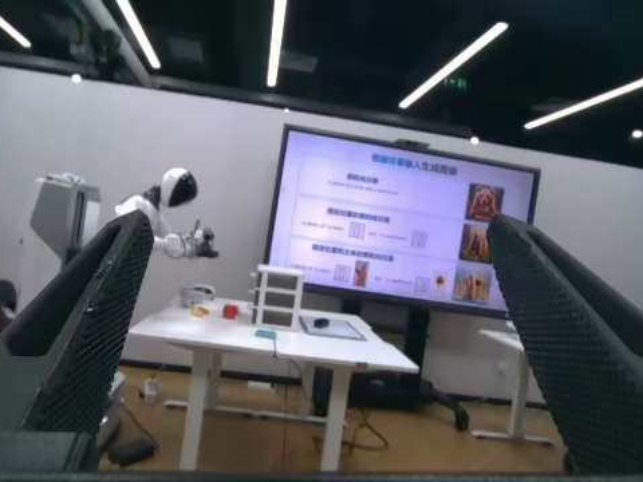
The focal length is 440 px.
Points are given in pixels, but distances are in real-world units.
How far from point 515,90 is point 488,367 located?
3987mm

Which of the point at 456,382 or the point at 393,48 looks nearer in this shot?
the point at 456,382

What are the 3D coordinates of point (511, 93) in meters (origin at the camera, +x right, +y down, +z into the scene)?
(2.563, -2.012, 6.125)

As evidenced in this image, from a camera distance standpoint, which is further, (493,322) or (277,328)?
(493,322)

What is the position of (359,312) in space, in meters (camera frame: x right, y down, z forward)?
(0.285, 0.549, 3.360)

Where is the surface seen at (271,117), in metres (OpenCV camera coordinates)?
(-0.402, -0.978, 3.426)

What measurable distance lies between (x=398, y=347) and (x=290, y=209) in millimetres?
1398

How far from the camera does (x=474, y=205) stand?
328.8cm

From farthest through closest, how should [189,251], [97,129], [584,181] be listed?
[584,181] → [97,129] → [189,251]

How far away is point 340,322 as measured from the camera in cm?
252.1

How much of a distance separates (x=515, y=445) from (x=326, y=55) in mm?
4920

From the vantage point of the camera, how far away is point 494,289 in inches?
130.13

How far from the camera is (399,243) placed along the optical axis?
3220mm

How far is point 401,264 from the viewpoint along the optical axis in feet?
10.567

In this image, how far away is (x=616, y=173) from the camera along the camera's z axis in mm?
3750

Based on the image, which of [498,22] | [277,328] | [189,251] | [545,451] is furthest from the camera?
[498,22]

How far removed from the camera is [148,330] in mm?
1759

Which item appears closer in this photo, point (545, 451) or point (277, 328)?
point (277, 328)

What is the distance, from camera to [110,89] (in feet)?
10.613

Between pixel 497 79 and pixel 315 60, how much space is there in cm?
239.5

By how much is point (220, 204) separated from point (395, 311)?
1612mm

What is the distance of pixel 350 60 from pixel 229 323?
4.793 metres

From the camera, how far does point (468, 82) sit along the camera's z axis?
5.992 metres
